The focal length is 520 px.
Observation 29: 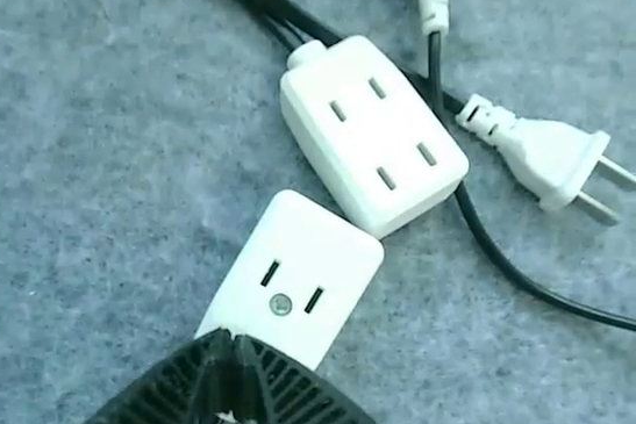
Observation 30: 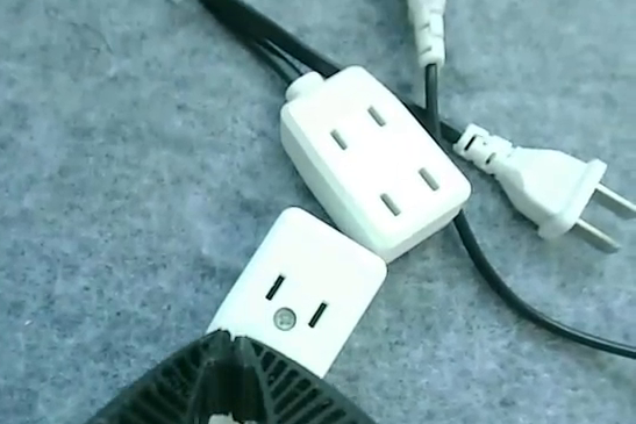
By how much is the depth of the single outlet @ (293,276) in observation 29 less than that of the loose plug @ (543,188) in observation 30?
1.0 inches
